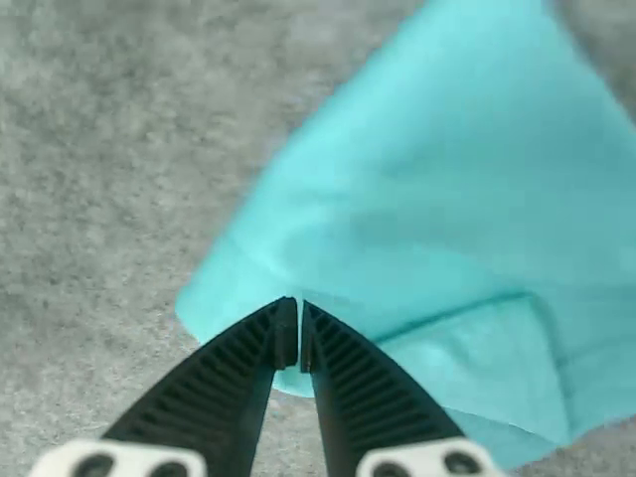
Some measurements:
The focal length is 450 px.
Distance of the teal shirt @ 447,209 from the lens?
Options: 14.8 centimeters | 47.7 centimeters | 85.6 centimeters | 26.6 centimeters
14.8 centimeters
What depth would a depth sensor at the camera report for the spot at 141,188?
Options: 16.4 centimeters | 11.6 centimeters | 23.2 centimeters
16.4 centimeters
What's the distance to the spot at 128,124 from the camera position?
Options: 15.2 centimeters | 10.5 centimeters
15.2 centimeters
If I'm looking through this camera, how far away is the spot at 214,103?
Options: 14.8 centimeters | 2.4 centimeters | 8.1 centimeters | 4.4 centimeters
14.8 centimeters
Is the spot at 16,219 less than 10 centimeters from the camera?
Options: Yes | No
No
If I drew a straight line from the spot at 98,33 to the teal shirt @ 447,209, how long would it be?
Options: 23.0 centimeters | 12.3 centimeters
12.3 centimeters
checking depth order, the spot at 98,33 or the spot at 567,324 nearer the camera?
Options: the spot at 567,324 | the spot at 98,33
the spot at 98,33
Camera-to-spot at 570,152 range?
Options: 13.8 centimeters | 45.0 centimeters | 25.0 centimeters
13.8 centimeters
